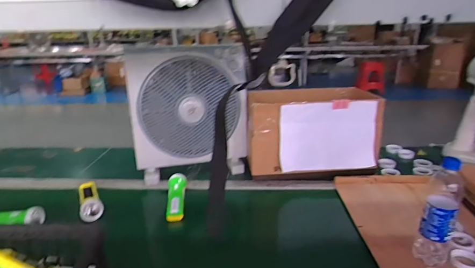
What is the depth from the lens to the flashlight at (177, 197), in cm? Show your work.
Opposite edges: (178, 173), (175, 222)
True size across the view ~ 14.4 cm
Apparent size = sqrt((178 - 175)**2 + (222 - 173)**2) = 49 px
Focal length ~ 310 px
Distance from the camera = focal length * true size / apparent size = 310 * 14.4 / 49 = 91.1 cm
